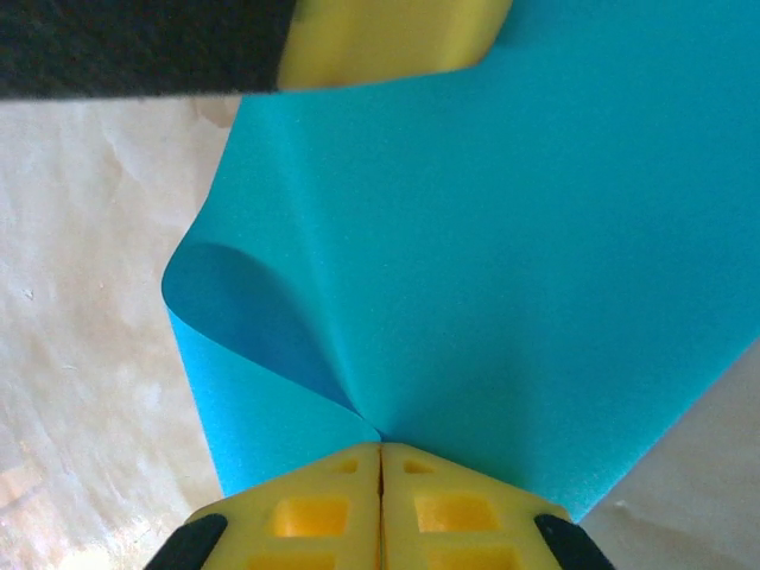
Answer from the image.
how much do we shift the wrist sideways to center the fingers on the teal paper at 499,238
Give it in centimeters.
right 2
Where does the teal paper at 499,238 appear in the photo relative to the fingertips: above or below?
above
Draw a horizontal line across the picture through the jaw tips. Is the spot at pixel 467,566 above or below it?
below
